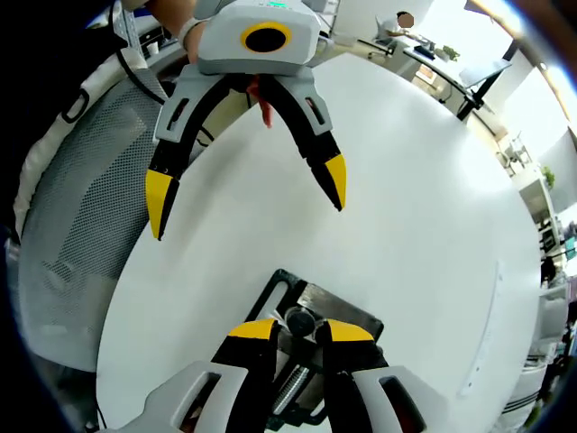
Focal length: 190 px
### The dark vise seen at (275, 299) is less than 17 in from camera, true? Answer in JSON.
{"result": true}

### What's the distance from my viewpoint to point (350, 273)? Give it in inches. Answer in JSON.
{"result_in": 7.9}

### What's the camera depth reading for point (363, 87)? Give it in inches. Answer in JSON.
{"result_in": 12.8}

